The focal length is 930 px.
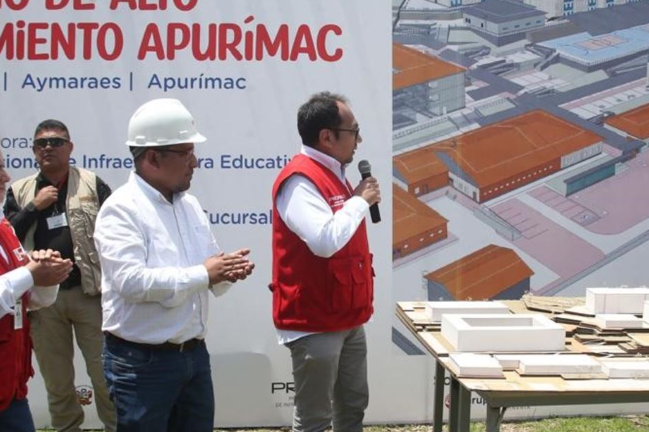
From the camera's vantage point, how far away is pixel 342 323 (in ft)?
13.0

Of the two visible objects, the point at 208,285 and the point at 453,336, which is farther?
the point at 453,336

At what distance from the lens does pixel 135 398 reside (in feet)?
10.9

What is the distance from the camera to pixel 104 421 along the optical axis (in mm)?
5345

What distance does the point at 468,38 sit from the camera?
5851mm

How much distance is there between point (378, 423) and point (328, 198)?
2532 millimetres

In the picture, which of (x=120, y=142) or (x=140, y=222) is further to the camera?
(x=120, y=142)

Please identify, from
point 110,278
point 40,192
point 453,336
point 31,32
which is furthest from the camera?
point 31,32

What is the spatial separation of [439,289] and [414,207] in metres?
0.55

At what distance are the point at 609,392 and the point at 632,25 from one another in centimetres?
334

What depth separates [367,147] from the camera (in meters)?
5.80

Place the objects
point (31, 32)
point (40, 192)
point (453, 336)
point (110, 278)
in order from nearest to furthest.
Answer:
point (110, 278), point (453, 336), point (40, 192), point (31, 32)

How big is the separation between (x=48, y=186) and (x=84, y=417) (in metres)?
1.42

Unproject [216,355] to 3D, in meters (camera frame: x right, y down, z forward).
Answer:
(-0.68, 0.88, 5.91)

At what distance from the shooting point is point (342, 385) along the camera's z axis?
4216mm

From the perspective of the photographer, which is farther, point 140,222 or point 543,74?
point 543,74

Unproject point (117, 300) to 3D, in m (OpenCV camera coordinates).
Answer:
(-0.74, 0.30, 3.36)

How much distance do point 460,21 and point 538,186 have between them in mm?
1164

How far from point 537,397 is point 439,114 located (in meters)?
2.79

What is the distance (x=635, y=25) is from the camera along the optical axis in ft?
19.6

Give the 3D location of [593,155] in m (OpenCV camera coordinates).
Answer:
(1.75, -0.39, 5.96)

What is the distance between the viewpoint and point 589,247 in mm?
5968

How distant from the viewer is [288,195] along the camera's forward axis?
3.90 m
